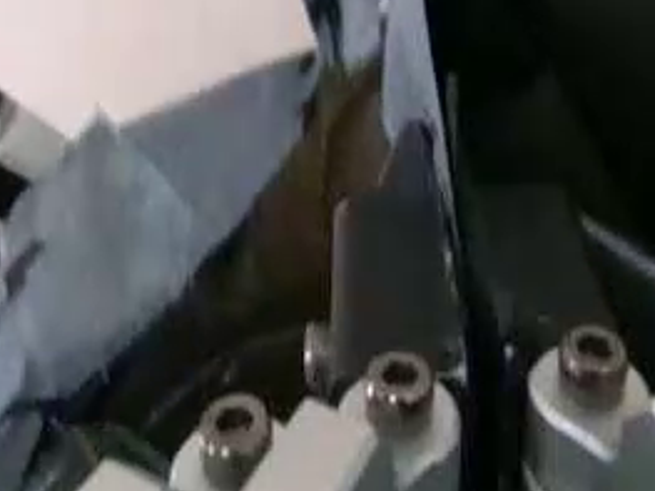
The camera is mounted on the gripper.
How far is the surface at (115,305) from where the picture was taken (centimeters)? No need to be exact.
29 cm
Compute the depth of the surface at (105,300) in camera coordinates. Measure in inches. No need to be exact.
11 in
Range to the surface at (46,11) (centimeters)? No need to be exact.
70 cm
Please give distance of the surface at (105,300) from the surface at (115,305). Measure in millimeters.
4 mm
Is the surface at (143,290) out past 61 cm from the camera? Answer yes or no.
no
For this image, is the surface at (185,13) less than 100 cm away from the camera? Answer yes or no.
yes
